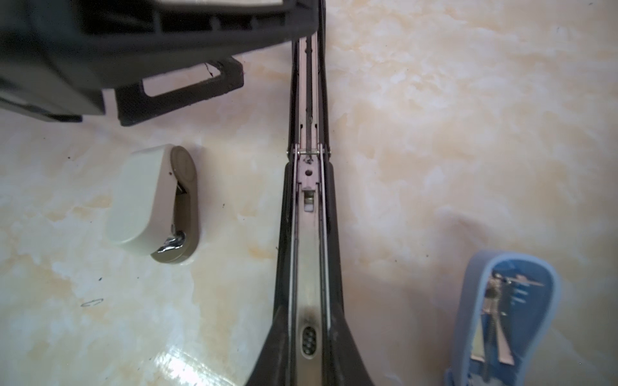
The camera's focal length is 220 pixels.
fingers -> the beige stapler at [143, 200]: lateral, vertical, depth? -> 7.9 cm to the left, 3.7 cm up, 3.2 cm forward
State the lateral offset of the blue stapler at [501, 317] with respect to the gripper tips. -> 8.4 cm to the right
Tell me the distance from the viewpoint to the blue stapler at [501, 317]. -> Approx. 9.2 cm
